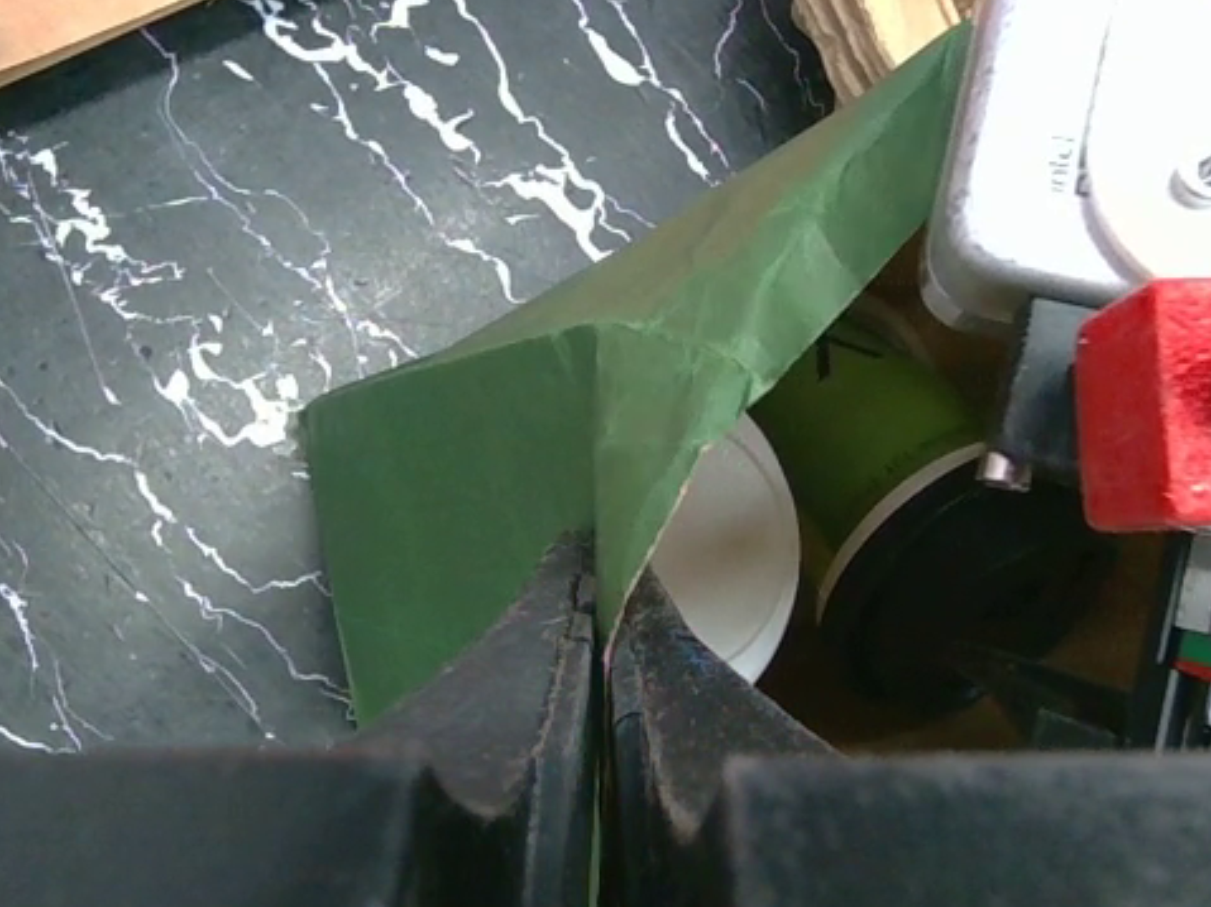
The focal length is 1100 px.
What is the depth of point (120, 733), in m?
0.332
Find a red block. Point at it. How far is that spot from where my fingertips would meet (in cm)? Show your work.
Where the fingertips would meet: pixel (600, 560), depth: about 14.9 cm
Red block: pixel (1176, 476), depth: about 7.9 cm
Forward = object depth - fingertip depth = 7.9 - 14.9 = -7.0 cm
Right of the fingertips: about 4.3 cm
Down from the fingertips: about -1.4 cm
Total distance = sqrt(forward^2 + right^2 + down^2) = sqrt((-7.0)^2 + 4.3^2 + (-1.4)^2) = 8.3 cm
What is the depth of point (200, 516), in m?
0.345
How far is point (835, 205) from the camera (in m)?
0.121
